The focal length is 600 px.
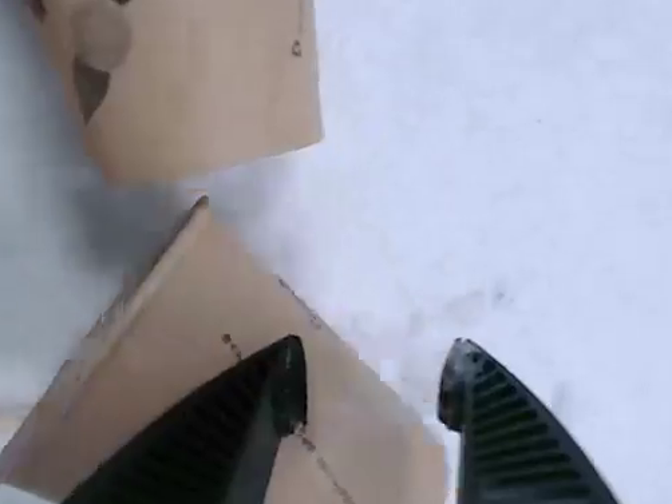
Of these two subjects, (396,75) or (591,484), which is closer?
(591,484)

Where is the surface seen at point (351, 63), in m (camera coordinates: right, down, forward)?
(0.004, -0.049, 0.159)

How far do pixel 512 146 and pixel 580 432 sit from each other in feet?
0.294

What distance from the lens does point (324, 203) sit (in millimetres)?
164

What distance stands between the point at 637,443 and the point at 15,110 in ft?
0.659

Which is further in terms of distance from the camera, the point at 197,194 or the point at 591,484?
the point at 197,194

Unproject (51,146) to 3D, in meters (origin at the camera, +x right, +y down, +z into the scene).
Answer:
(-0.072, -0.027, 0.153)

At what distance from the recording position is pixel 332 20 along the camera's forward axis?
0.158 m

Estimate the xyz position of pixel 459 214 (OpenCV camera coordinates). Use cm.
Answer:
(3.4, -1.0, 16.7)

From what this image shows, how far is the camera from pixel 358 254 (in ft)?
0.554

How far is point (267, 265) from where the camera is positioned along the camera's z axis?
0.547 feet

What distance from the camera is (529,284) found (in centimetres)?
17.3

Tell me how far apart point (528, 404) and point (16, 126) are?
13.6 centimetres

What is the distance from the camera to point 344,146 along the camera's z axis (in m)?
0.162

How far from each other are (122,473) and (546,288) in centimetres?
12.5

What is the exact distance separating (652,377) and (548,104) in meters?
0.089

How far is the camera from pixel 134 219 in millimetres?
159

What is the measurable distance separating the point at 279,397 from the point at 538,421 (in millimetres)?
50

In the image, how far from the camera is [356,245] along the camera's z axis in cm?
16.8

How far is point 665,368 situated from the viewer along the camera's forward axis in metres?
0.183

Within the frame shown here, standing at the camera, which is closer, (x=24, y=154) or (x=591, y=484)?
(x=591, y=484)
